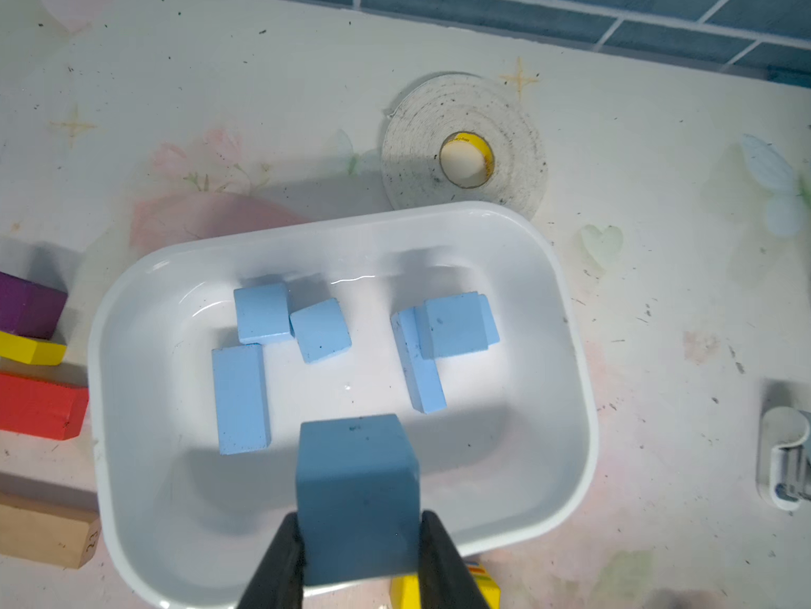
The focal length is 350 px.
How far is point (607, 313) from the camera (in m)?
0.259
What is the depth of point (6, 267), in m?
0.224
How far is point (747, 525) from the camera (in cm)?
25.2
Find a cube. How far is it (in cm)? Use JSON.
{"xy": [321, 333], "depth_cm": 20.9}
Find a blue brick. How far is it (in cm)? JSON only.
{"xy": [359, 471], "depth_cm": 8.3}
